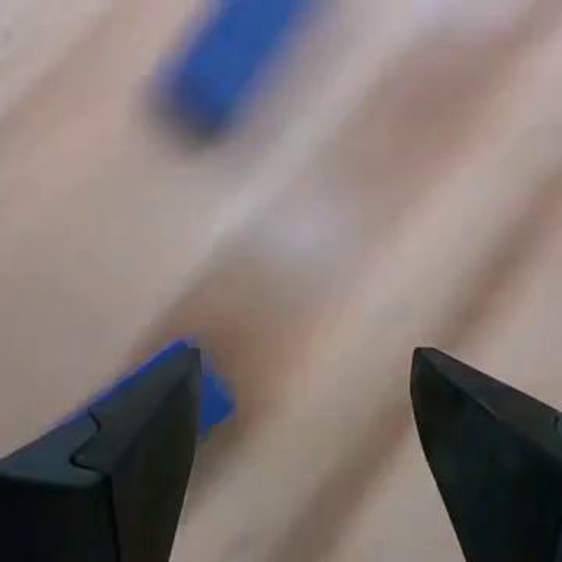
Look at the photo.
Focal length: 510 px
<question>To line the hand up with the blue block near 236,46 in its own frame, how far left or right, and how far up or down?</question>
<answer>0.019 m to the left / 0.071 m up</answer>
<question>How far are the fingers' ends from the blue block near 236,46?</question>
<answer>0.097 m</answer>
